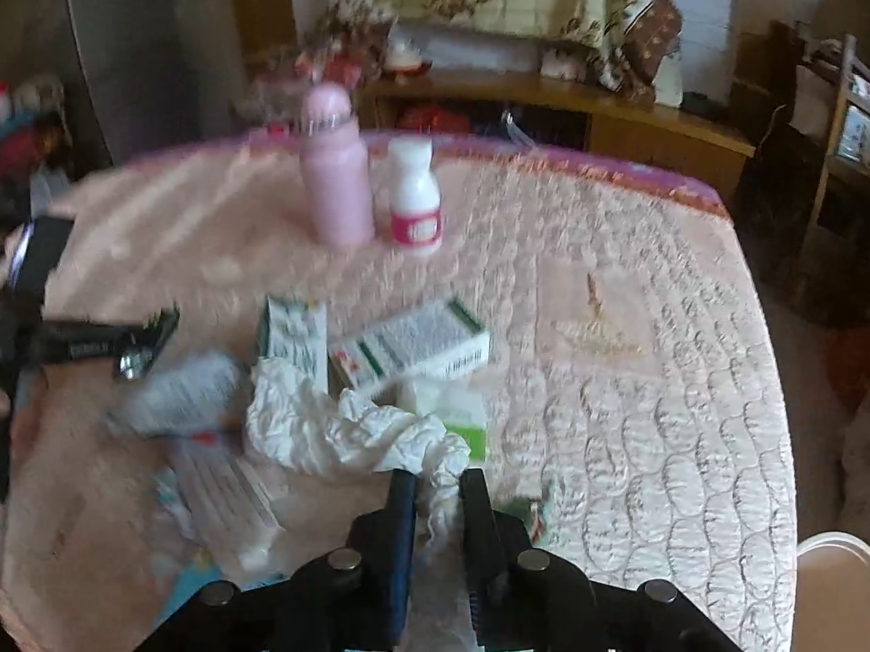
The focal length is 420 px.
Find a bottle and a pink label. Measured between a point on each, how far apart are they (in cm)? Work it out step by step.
Bottle: pixel (416, 194), depth ~ 35.6 cm
Pink label: pixel (420, 230), depth ~ 37.9 cm
Gap across the image ~ 2.9 cm
Depth gap = 37.9 - 35.6 = 2.3 cm
Distance = sqrt(gap across the image**2 + depth gap**2) = sqrt(2.9**2 + 2.3**2) = 3.7 cm
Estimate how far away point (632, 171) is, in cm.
53.4
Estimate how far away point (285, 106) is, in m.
1.222
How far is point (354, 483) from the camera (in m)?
0.127
